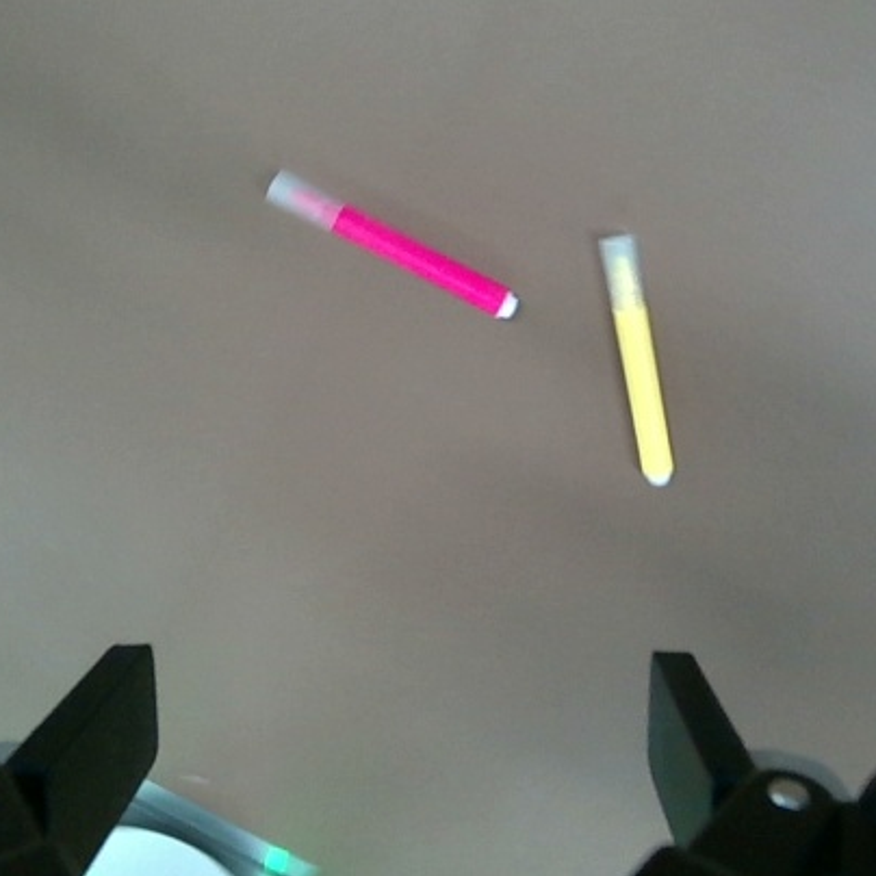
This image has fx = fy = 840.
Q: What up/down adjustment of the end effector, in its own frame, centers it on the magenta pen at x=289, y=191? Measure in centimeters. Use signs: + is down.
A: -11.4
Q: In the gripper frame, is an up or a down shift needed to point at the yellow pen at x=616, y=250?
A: up
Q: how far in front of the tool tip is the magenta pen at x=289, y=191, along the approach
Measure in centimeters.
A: 26.5
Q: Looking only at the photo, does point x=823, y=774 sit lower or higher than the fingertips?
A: lower
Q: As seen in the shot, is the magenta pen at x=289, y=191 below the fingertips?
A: no
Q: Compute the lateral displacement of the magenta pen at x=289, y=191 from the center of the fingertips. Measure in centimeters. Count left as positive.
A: 7.3
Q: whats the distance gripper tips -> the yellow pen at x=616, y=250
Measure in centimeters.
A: 27.4
